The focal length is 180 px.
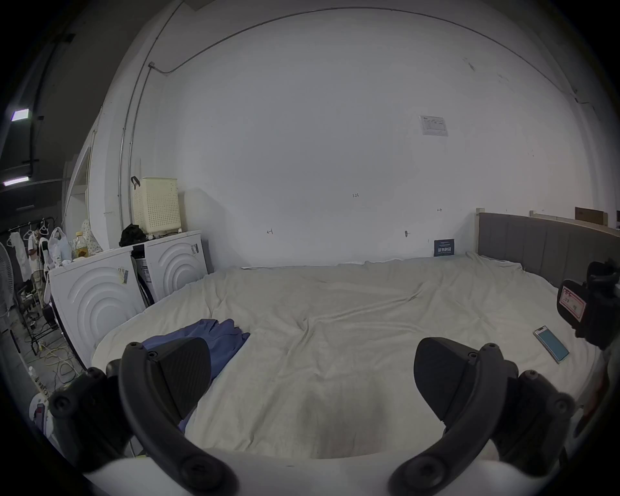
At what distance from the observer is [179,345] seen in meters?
0.06

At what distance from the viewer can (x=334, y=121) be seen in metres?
1.10

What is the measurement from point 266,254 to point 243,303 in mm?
691

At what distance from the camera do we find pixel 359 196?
1.18 metres

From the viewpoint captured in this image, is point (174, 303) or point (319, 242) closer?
point (174, 303)

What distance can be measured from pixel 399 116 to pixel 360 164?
1.629 feet

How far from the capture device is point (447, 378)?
0.159 ft

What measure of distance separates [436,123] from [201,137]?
1.98 metres

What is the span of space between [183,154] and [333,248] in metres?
1.70

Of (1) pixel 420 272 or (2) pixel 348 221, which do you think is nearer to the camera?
(1) pixel 420 272

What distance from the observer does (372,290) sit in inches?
29.08

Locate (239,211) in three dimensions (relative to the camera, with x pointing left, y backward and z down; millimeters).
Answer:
(561, -1375, -290)

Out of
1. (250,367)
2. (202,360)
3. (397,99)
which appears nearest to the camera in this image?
(202,360)

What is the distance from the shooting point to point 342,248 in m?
1.27

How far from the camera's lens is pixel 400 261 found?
1.11m

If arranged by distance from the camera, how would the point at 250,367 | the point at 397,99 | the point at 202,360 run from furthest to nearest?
the point at 397,99 > the point at 250,367 > the point at 202,360

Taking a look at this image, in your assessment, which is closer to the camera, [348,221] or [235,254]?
[348,221]

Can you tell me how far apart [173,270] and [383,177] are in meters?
1.57

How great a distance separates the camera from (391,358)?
373mm

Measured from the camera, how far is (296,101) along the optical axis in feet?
3.63

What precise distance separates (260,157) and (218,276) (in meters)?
0.92

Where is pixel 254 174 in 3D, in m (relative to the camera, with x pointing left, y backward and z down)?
(0.428, -1.290, -0.567)

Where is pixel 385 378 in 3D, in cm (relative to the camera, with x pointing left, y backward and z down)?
(-16.5, -32.0, 28.9)
